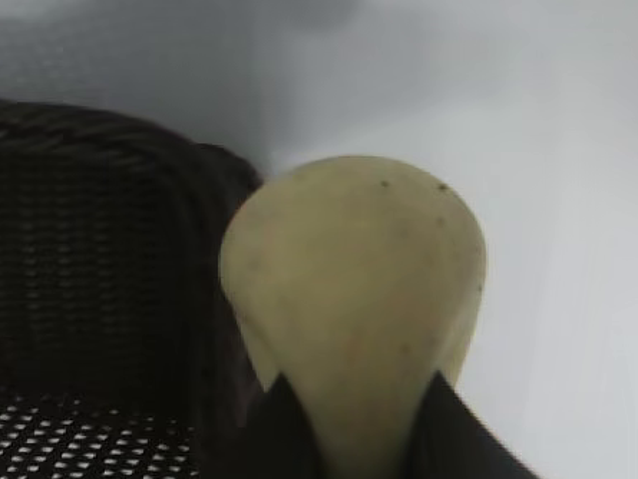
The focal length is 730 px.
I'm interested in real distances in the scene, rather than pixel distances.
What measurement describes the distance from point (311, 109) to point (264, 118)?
20 millimetres

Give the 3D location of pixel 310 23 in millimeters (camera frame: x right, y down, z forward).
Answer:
(-3, -84, 284)

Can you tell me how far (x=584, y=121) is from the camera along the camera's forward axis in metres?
0.263

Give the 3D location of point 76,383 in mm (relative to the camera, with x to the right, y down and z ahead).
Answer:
(-109, 65, 341)

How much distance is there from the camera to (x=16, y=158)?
0.329m

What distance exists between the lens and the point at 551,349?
0.927 feet

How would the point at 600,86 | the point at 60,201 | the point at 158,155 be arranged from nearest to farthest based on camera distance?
the point at 158,155 → the point at 600,86 → the point at 60,201

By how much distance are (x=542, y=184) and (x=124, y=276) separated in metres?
0.179

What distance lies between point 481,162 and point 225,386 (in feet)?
0.421

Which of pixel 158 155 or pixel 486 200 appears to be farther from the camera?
pixel 486 200

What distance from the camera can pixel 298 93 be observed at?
29.0 centimetres

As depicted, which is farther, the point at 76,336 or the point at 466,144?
the point at 76,336

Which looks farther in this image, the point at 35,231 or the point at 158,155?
the point at 35,231

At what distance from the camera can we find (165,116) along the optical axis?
12.10 inches

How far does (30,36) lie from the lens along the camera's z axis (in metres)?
0.319

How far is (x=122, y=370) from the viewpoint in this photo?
1.090ft

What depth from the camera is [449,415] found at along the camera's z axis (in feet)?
0.303

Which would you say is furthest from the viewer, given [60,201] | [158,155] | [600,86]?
[60,201]

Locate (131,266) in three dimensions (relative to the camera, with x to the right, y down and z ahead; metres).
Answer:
(-0.081, 0.011, 0.322)

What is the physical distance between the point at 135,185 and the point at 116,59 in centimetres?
5.3

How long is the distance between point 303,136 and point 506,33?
0.286ft

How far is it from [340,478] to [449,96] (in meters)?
0.205

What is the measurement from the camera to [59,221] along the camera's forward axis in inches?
12.87
